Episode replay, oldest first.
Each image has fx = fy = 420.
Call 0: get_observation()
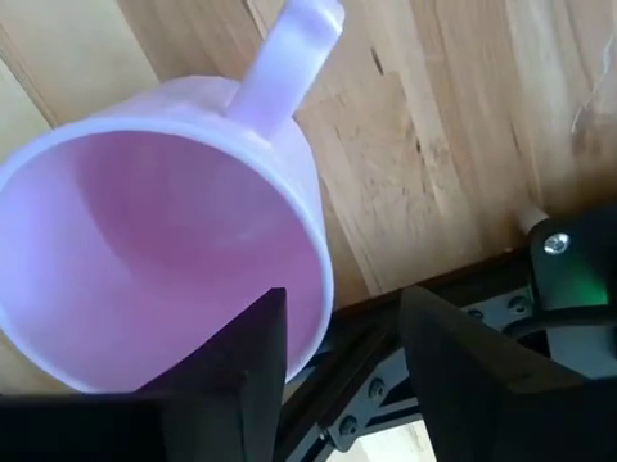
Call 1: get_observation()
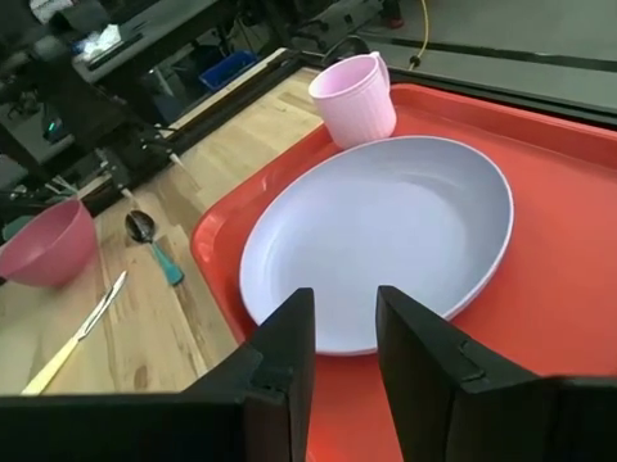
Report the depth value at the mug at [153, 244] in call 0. 6.7 in.
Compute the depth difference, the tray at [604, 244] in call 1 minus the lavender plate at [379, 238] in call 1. -3.7 in.
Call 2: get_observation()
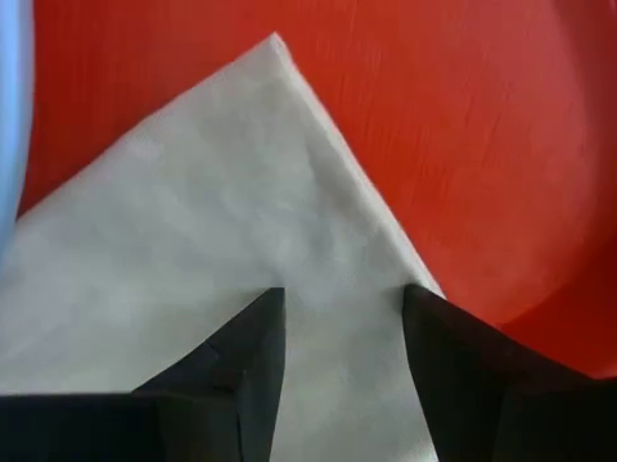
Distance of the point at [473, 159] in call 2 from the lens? 4.4 in.
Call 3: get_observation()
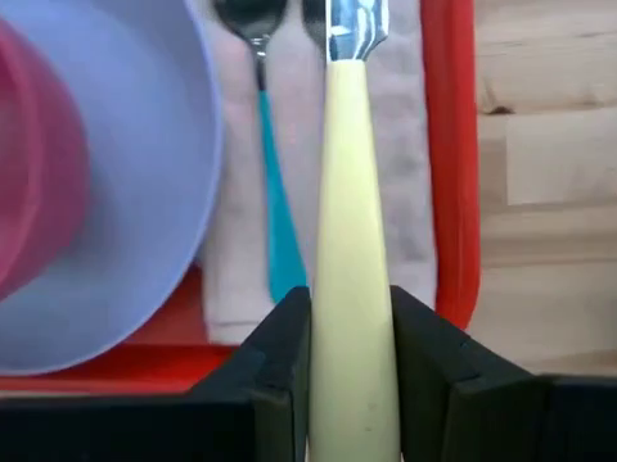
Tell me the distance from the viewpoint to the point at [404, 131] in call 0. 6.9 in.
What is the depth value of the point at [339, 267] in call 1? 15.4 in.
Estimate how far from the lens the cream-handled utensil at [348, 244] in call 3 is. 3.6 in.
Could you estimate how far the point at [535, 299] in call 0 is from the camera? 7.4 in.
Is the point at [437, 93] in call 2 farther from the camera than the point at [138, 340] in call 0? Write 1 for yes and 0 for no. 0
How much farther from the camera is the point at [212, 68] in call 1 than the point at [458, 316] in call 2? 128.9 in.
